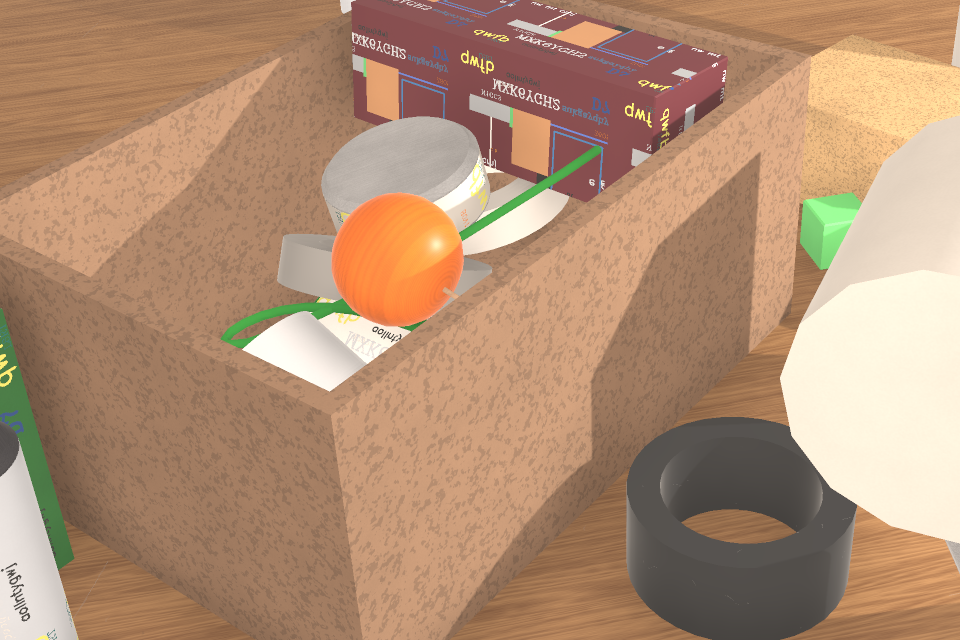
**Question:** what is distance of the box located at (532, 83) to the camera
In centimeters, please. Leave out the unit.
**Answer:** 78.0

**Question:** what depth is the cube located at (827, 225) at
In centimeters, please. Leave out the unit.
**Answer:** 91.5

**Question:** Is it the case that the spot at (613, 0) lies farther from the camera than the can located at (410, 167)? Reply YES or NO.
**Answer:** YES

